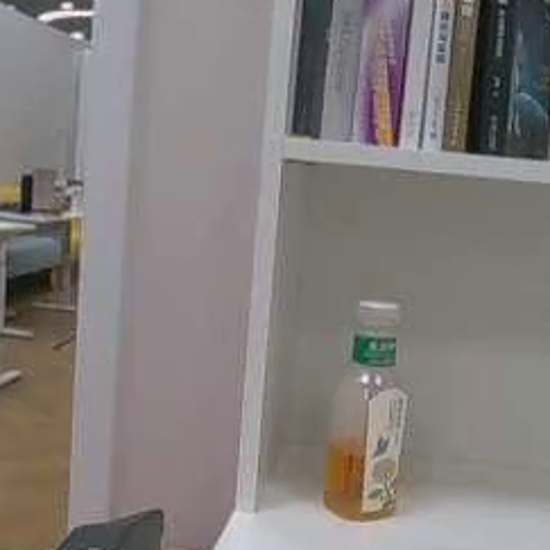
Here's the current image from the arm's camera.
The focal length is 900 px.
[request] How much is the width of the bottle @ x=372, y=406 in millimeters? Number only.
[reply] 67
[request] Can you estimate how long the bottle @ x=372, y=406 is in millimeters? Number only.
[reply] 199
